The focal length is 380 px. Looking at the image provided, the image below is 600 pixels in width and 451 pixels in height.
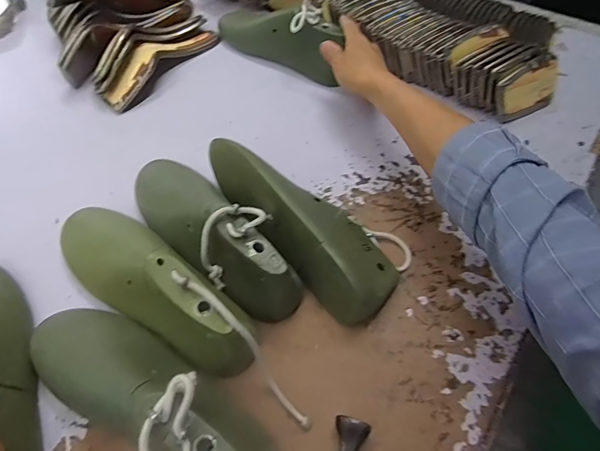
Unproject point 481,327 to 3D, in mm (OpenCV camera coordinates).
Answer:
(175, 98, 370)

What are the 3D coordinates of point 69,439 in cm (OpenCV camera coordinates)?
(-19.8, 18.3, 32.9)

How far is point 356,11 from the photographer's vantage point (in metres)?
0.59

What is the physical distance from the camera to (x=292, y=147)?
1.710 feet

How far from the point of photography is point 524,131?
0.52 metres

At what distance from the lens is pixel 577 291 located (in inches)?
9.30

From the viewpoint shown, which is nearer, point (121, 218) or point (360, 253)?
point (360, 253)

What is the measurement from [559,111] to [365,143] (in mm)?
276

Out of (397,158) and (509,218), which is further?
(397,158)

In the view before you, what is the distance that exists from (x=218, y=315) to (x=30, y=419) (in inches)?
7.54

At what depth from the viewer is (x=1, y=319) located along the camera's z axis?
0.35 metres

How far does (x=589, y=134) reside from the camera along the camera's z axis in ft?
1.66

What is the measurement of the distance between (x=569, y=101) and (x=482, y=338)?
1.307 ft

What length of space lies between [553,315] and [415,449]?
160 mm

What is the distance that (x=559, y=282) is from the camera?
24.6 cm

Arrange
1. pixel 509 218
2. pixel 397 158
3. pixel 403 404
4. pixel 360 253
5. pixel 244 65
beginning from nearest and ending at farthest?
pixel 509 218
pixel 403 404
pixel 360 253
pixel 397 158
pixel 244 65

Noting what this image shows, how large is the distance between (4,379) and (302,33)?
53.6cm

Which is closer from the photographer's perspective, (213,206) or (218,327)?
(218,327)

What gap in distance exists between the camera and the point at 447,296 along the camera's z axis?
0.39 m

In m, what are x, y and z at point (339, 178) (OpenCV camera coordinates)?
(0.050, -0.059, 0.483)

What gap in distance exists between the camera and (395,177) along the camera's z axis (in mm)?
480

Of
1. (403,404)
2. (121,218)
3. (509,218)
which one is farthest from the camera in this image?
(121,218)

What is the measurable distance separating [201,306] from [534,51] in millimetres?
503
